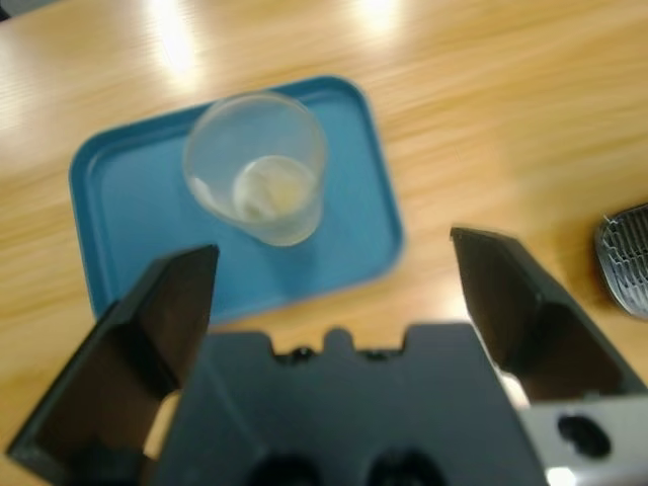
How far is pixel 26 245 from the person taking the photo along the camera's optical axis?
238 millimetres

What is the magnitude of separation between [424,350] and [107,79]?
1.085 ft

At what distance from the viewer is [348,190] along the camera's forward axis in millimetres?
237

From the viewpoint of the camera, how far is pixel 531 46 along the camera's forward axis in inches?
9.78

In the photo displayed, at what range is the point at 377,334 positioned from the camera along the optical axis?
23.0 cm

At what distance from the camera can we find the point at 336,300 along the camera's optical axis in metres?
0.232

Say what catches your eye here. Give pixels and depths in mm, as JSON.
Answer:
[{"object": "blue tray", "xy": [122, 243], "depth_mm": 236}]

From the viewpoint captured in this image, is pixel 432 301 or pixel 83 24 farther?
pixel 83 24

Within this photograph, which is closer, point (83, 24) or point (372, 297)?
point (372, 297)

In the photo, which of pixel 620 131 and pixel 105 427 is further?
pixel 620 131

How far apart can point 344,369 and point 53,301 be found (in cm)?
28.9

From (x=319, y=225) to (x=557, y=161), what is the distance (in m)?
0.198

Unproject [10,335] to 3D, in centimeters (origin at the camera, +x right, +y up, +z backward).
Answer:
(-25.7, -5.9, -23.3)

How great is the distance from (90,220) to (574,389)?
305 mm

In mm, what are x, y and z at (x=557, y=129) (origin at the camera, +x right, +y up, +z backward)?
(184, 109, -242)

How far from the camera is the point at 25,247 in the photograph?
23.8 cm

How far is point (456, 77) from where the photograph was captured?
246mm

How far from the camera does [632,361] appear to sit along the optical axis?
0.226m
